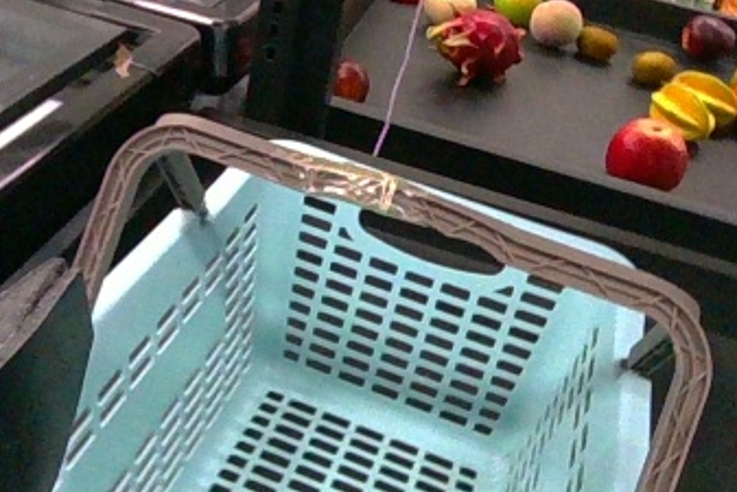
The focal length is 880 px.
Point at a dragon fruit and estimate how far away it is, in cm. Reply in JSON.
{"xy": [480, 40], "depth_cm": 124.2}
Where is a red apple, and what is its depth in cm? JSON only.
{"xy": [646, 154], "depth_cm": 106.5}
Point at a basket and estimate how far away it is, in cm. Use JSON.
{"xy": [344, 438], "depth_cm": 65.8}
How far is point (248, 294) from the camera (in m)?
0.653
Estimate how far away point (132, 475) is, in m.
0.509
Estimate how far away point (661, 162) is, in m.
1.062
